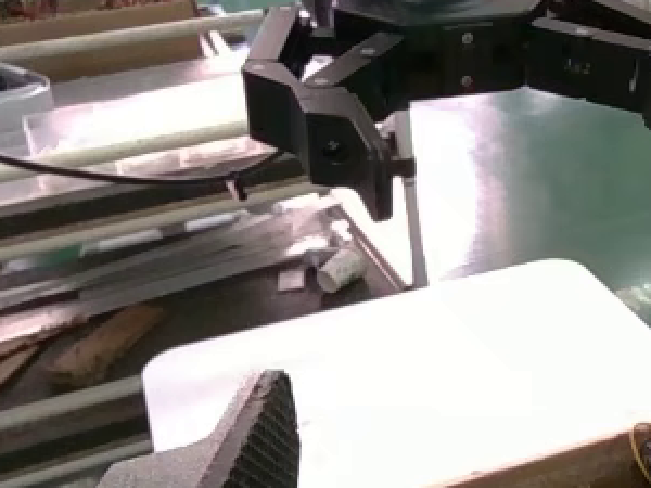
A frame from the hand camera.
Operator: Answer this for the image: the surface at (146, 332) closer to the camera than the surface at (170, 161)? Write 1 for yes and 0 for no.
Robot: 0
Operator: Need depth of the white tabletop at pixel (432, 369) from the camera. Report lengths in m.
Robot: 1.03
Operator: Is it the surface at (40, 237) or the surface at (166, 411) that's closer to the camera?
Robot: surface at (166, 411)
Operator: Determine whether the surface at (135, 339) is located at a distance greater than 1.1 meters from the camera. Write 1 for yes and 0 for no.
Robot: 1
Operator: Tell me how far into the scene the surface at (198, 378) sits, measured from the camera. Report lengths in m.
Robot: 1.10
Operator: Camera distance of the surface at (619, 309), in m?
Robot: 1.08
